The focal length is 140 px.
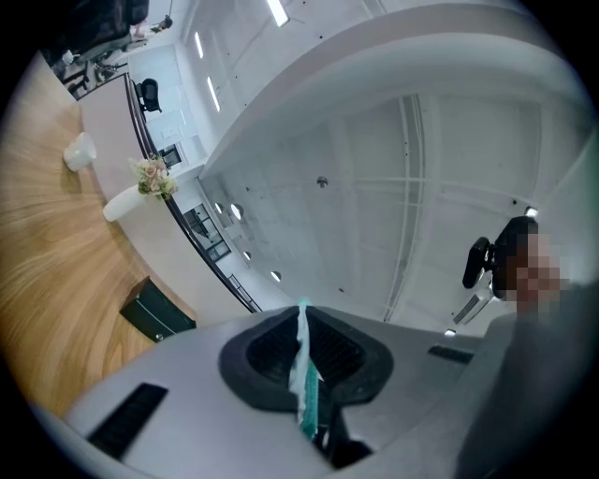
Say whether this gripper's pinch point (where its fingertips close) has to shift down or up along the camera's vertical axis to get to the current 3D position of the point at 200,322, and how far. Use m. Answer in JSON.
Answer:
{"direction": "down", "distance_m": 0.448}

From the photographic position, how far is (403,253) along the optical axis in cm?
230.1

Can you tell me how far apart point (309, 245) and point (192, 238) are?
3.760 metres

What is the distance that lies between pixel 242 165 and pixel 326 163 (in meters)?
2.906

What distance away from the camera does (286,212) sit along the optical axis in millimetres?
4117

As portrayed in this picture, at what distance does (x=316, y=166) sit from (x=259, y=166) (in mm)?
1903

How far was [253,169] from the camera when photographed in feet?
12.954

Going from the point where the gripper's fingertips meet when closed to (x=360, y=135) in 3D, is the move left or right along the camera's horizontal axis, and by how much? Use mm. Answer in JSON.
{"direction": "right", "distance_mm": 934}

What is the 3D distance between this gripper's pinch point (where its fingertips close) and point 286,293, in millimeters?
6384

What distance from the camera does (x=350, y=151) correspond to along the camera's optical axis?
2085 mm

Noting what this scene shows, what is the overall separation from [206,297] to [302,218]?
3.320 metres

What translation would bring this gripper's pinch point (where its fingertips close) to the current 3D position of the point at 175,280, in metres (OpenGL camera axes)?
(-0.616, -0.154, -0.435)

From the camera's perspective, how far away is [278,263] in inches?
231.45

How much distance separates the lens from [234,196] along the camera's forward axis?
18.114ft

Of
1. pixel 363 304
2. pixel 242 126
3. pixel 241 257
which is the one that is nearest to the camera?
pixel 242 126

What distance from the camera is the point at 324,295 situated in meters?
4.902

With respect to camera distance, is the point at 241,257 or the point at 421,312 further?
the point at 241,257

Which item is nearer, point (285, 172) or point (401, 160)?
point (401, 160)

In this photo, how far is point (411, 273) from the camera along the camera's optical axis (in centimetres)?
235.9

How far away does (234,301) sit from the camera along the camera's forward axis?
2.634 feet

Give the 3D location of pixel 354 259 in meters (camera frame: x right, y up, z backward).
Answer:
(1.344, -0.541, -3.352)

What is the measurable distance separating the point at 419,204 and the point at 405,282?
175.1cm

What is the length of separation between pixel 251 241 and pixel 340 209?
4840 mm

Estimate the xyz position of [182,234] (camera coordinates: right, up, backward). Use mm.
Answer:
(-542, 16, -540)

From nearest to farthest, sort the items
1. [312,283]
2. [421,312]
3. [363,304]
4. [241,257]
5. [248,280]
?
[421,312] < [363,304] < [312,283] < [248,280] < [241,257]

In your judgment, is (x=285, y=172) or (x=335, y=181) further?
(x=285, y=172)

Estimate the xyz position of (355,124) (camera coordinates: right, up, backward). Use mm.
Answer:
(857, 1758, -1768)
